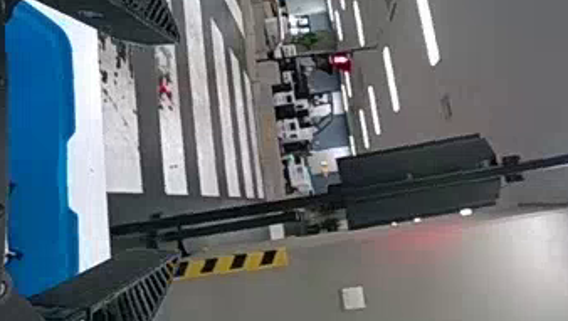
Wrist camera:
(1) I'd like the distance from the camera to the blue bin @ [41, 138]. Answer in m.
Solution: That's 0.40 m.
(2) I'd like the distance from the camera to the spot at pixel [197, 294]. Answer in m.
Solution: That's 2.36 m.
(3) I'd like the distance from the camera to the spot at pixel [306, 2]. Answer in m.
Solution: That's 8.07 m.
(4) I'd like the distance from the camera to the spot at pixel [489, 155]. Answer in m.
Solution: That's 1.58 m.
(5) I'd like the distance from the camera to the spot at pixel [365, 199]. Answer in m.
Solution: That's 1.59 m.
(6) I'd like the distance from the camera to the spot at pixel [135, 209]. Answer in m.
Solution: That's 2.19 m.
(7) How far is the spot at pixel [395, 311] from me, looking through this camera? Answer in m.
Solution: Around 2.19 m.
